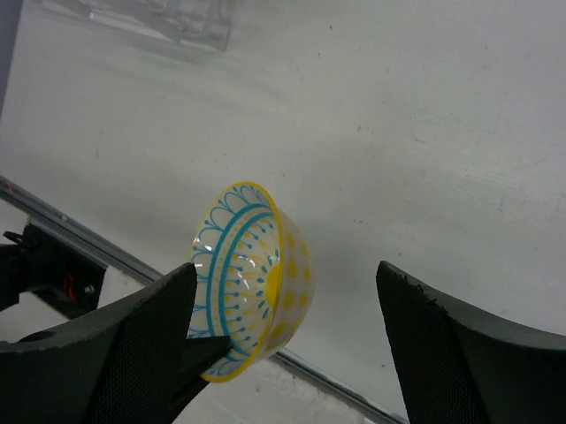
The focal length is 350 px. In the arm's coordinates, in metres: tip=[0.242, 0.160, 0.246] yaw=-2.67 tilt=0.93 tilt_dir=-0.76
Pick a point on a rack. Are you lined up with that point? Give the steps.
Rack: pixel (169, 18)
Going straight down, the gripper lands at: (380, 231)
Offset right in the picture ≈ -0.201 m
Offset up in the picture ≈ 0.223 m
Picture right, in the arm's axes = (cos(yaw), sin(yaw)) = (cos(-2.67), sin(-2.67)) = (-0.891, -0.454)
Picture up, in the arm's axes = (-sin(yaw), cos(yaw)) = (0.454, -0.891)
Move = offset right × picture right + offset up × picture up = -0.201 × (-0.891, -0.454) + 0.223 × (0.454, -0.891) = (0.280, -0.107) m
Target = tip + move = (0.242, 0.160) + (0.280, -0.107) = (0.522, 0.053) m
Length of the move = √(0.280² + (-0.107)²) = 0.300 m
Lined up (within 0.02 m)? 0.300 ≥ 0.02, so no
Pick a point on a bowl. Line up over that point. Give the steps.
Bowl: pixel (252, 278)
Going straight down, the gripper lands at: (380, 231)
Offset right in the picture ≈ -0.066 m
Offset up in the picture ≈ -0.028 m
Picture right, in the arm's axes = (cos(yaw), sin(yaw)) = (cos(-2.67), sin(-2.67)) = (-0.891, -0.454)
Picture up, in the arm's axes = (-sin(yaw), cos(yaw)) = (0.454, -0.891)
Move = offset right × picture right + offset up × picture up = -0.066 × (-0.891, -0.454) + (-0.028) × (0.454, -0.891) = (0.046, 0.055) m
Target = tip + move = (0.242, 0.160) + (0.046, 0.055) = (0.288, 0.215) m
Length of the move = √(0.046² + 0.055²) = 0.072 m
Lined up to begin with (within 0.02 m)? 0.072 ≥ 0.02, so no
